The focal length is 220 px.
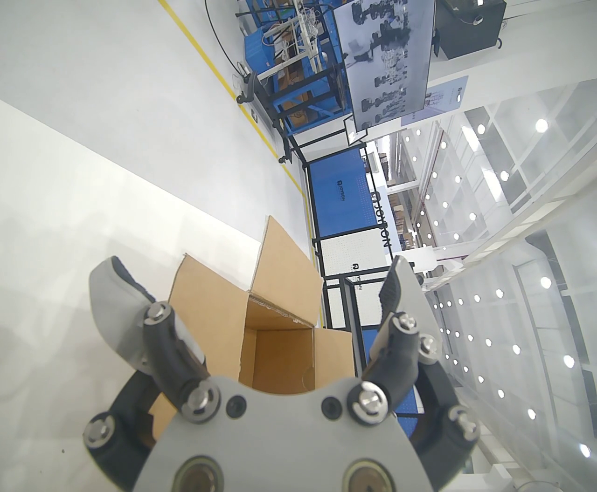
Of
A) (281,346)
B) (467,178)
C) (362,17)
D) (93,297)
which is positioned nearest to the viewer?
(93,297)

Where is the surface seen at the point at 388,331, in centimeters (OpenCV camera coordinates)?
(3.7, 2.9, 7.9)

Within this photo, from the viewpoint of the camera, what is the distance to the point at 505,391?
4.01m

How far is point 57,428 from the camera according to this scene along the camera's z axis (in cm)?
20.2

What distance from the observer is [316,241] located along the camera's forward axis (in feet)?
11.36

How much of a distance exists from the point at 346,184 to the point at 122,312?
372.6cm

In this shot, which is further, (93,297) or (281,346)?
(281,346)

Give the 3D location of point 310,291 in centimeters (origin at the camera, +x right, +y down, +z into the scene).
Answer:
(5.2, 8.8, 46.9)

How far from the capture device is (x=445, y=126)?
408.1 centimetres

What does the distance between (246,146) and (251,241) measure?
177.5 cm

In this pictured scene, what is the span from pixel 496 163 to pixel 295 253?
16.219ft

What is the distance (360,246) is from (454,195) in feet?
9.87

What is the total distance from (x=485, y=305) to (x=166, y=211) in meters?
6.15

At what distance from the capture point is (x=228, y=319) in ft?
0.76

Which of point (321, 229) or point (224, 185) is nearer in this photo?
point (224, 185)

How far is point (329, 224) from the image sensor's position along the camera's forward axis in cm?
346.2

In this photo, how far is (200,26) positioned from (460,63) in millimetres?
2902

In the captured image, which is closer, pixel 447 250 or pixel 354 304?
pixel 354 304

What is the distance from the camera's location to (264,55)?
2502 mm

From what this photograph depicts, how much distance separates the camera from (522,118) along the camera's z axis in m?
2.91

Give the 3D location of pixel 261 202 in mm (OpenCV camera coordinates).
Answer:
(-232, -454, 2162)

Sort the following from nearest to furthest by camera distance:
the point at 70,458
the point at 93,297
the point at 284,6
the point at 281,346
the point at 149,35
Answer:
the point at 93,297 → the point at 70,458 → the point at 281,346 → the point at 149,35 → the point at 284,6

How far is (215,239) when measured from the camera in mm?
495
